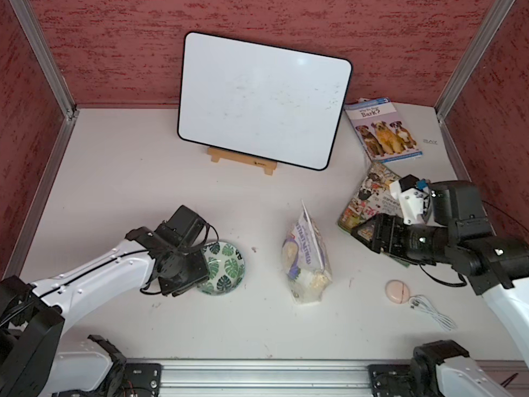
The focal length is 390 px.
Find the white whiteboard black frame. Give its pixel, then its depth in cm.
(279, 107), 97.5 cm
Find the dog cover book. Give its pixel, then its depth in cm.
(385, 137), 113.1 cm
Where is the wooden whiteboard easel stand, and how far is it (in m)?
(269, 168), 1.051 m
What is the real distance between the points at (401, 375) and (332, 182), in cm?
46.6
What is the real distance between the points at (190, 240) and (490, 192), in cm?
83.1
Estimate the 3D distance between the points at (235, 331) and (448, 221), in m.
0.488
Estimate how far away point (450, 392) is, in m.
0.617
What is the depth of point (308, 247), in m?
0.761
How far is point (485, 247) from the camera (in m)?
0.505
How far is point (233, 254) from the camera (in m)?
0.882
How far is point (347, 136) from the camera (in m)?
1.163
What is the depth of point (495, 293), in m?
0.486
